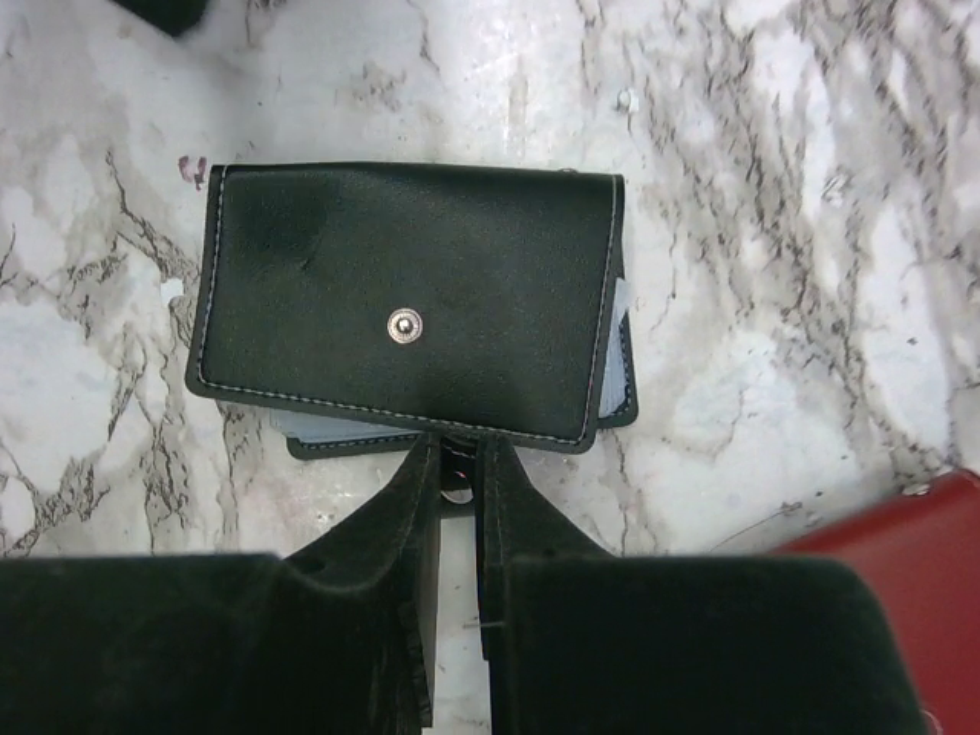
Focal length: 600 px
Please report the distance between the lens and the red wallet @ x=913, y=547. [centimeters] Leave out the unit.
16.5
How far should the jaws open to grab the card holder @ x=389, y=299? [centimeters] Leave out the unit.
6.8
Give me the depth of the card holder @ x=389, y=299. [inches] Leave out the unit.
5.9
